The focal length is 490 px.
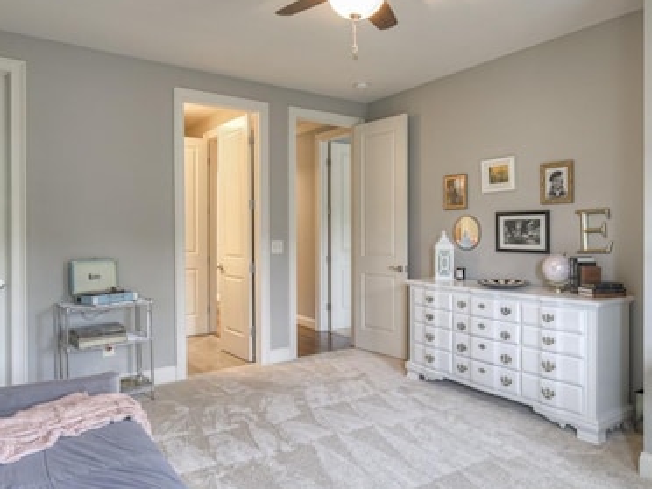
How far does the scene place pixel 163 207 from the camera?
4.14 m

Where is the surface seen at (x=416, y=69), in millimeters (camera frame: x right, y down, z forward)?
(787, -1505, 4151)

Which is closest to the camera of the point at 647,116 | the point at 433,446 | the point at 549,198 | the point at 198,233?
the point at 647,116

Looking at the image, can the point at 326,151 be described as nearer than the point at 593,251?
No

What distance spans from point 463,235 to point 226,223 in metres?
2.35

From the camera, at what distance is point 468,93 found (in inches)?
162

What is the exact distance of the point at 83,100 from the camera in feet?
12.5

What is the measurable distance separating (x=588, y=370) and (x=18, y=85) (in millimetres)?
4195

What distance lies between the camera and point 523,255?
373 centimetres

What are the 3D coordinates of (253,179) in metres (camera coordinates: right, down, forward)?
(-0.67, -0.61, 4.66)

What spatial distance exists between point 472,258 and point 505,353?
41.0 inches

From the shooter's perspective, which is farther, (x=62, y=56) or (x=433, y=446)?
(x=62, y=56)

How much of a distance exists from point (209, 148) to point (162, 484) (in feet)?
15.7

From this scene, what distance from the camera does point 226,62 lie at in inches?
159

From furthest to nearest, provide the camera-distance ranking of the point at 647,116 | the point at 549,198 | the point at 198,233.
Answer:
the point at 198,233, the point at 549,198, the point at 647,116

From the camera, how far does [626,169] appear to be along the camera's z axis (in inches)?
121

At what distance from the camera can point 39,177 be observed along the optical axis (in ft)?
12.0

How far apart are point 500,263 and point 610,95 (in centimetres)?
147

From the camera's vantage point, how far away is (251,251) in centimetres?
467

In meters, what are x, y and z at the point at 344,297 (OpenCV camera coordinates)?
(0.26, 0.67, 6.34)

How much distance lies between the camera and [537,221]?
363 cm

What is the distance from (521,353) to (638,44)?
2.10 m

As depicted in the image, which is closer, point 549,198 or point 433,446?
point 433,446
